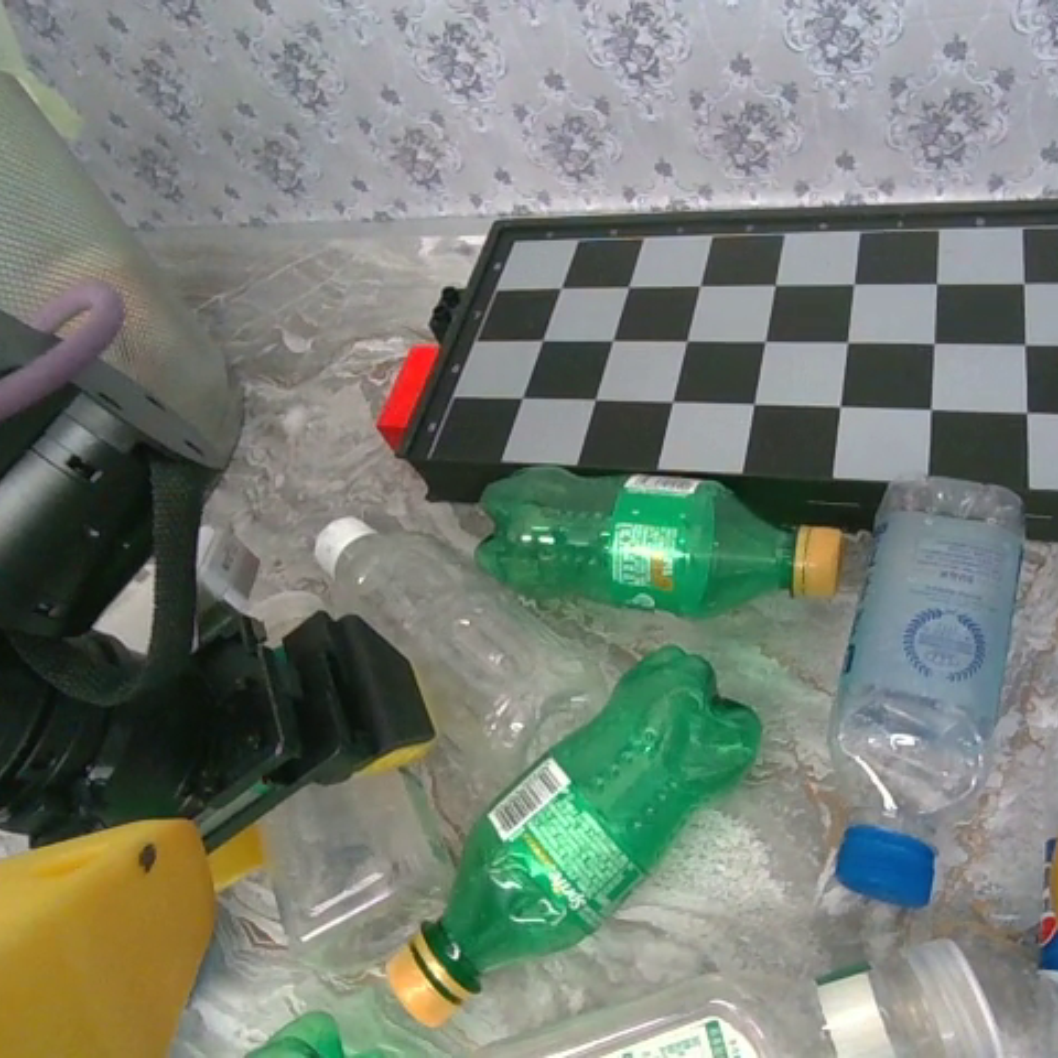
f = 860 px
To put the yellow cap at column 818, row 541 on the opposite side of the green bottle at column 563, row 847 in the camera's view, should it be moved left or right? left
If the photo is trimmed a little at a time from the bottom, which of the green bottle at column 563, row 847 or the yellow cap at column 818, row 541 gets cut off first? the green bottle
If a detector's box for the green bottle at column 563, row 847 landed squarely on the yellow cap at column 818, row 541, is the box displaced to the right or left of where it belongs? right
